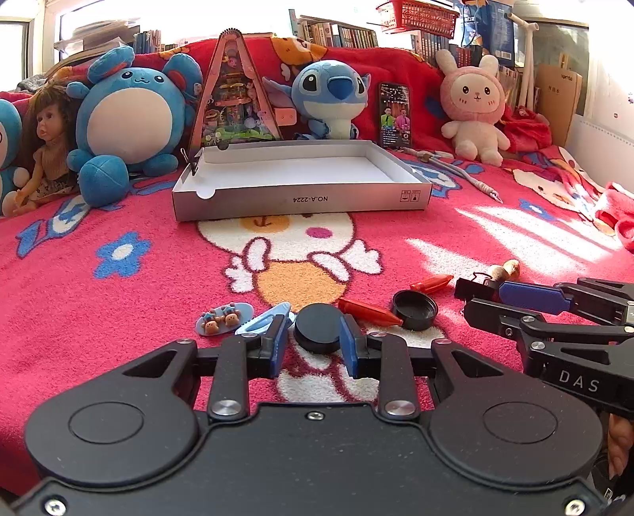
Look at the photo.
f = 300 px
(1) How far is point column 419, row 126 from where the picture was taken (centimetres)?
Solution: Around 63.2 centimeters.
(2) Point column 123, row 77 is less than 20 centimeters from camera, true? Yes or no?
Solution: No.
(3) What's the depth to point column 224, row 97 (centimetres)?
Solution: Around 45.1 centimeters.
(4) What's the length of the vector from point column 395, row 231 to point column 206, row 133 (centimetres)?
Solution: Around 37.3 centimeters.
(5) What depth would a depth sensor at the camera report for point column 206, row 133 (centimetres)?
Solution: Around 47.0 centimeters.
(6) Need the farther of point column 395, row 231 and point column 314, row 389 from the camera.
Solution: Point column 395, row 231.
